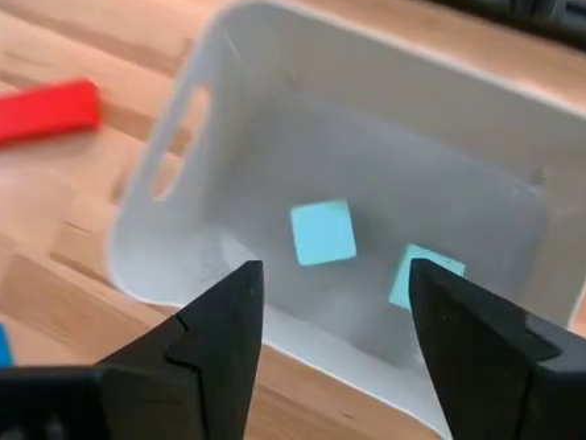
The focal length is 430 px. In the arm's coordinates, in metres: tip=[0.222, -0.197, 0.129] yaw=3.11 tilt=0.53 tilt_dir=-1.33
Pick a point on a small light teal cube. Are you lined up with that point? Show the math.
Small light teal cube: pixel (324, 234)
Spot straight below the gripper: (358, 271)
Error right in the image ~ -0.017 m
Error up in the image ~ 0.018 m
Image right, in the arm's axes = (cos(yaw), sin(yaw)) = (cos(3.11), sin(3.11)) = (-1.000, 0.032)
Image up, in the arm's axes = (-sin(yaw), cos(yaw)) = (-0.032, -1.000)
Move = error right * image right + error up * image up = -0.017 * (-1.000, 0.032) + 0.018 * (-0.032, -1.000) = (0.016, -0.019) m
Goal = tip + move = (0.222, -0.197) + (0.016, -0.019) = (0.238, -0.216) m
Length of the move = sqrt(0.016**2 + (-0.019)**2) = 0.025 m
Lined up (within 0.02 m)? 0.025 >= 0.02, so no
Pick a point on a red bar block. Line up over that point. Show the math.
Red bar block: pixel (50, 110)
Spot straight below the gripper: (358, 271)
Error right in the image ~ -0.186 m
Error up in the image ~ 0.097 m
Image right, in the arm's axes = (cos(yaw), sin(yaw)) = (cos(3.11), sin(3.11)) = (-1.000, 0.032)
Image up, in the arm's axes = (-sin(yaw), cos(yaw)) = (-0.032, -1.000)
Move = error right * image right + error up * image up = -0.186 * (-1.000, 0.032) + 0.097 * (-0.032, -1.000) = (0.183, -0.103) m
Goal = tip + move = (0.222, -0.197) + (0.183, -0.103) = (0.405, -0.300) m
Length of the move = sqrt(0.183**2 + (-0.103)**2) = 0.210 m
Already lined up (within 0.02 m)? 0.210 >= 0.02, so no
